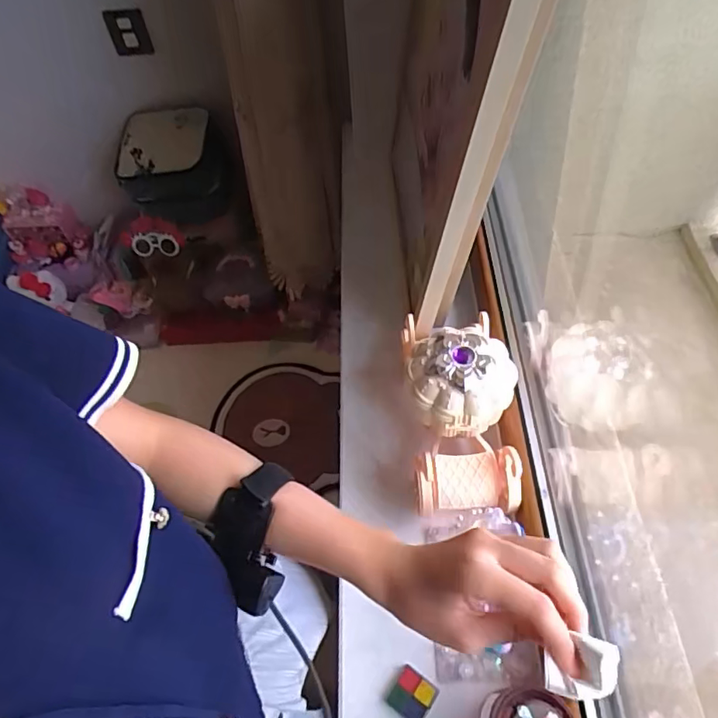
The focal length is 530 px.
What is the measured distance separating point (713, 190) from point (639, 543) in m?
1.329

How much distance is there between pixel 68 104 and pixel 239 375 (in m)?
0.802

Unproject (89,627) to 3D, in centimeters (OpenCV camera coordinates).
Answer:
(-11.1, 11.1, 21.8)

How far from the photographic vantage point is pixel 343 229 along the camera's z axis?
1.267 metres

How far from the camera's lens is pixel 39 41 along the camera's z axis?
1.224 metres

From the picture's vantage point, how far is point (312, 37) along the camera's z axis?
38.88 inches

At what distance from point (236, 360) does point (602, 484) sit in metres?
1.148

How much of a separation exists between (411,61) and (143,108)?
0.738 m

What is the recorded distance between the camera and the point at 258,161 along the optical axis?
1.246m

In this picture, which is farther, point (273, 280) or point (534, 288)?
point (273, 280)

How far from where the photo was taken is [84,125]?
4.353 ft

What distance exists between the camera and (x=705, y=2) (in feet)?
3.444

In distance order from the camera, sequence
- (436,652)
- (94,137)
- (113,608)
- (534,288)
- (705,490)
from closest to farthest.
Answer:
(113,608) → (436,652) → (534,288) → (705,490) → (94,137)

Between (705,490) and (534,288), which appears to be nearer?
(534,288)

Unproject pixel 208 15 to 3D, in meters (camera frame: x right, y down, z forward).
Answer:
(-0.293, -0.673, 1.031)

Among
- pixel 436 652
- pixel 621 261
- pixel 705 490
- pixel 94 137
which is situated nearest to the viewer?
pixel 436 652

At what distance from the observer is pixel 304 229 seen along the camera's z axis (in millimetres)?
1306

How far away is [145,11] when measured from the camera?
110.8 centimetres

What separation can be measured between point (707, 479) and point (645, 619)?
2.648 feet

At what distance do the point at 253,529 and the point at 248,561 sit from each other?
0.029 m

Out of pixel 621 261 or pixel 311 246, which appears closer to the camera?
pixel 311 246

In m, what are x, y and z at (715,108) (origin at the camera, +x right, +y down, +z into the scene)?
(0.869, -0.610, 1.285)

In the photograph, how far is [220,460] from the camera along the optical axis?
361 millimetres
